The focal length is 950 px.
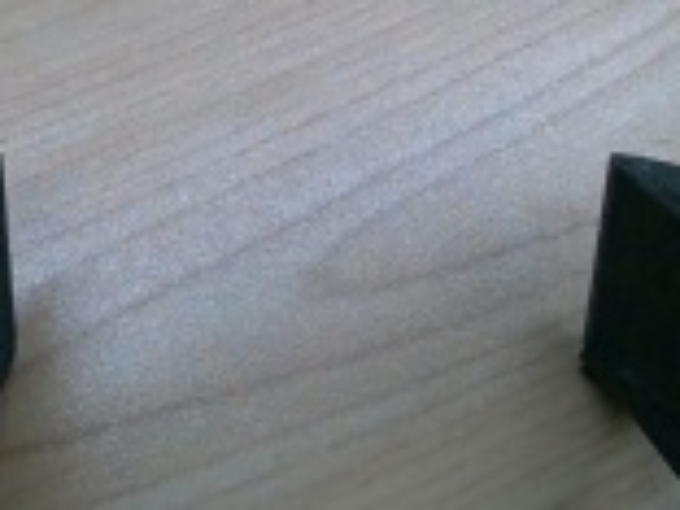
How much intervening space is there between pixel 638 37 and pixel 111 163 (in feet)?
0.243

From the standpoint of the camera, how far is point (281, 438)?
106 millimetres

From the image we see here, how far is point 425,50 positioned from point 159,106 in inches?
1.45

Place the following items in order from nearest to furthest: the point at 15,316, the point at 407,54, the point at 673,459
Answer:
1. the point at 673,459
2. the point at 15,316
3. the point at 407,54

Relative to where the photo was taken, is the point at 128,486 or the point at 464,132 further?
the point at 464,132

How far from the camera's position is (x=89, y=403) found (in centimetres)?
10.4

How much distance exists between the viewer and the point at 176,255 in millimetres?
113

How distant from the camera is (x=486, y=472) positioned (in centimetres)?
10.7

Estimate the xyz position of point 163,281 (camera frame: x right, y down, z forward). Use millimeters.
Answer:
(-21, 3, 111)

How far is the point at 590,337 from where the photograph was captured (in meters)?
0.113

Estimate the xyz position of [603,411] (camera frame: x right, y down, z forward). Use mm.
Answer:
(29, 17, 112)

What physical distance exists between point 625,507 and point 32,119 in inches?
3.26

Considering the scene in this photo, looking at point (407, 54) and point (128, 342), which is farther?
point (407, 54)

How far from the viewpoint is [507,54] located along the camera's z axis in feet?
0.428

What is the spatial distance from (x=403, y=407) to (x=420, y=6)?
0.186 ft

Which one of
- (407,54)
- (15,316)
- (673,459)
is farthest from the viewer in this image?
(407,54)

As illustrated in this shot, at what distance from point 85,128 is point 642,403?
2.82 inches

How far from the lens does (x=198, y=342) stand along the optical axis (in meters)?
0.109

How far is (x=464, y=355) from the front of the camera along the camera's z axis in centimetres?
11.2

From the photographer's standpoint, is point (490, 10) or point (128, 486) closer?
point (128, 486)

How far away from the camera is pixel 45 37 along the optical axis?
0.123m

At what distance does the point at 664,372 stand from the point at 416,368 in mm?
31

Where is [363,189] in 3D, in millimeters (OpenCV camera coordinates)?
(3, -8, 120)
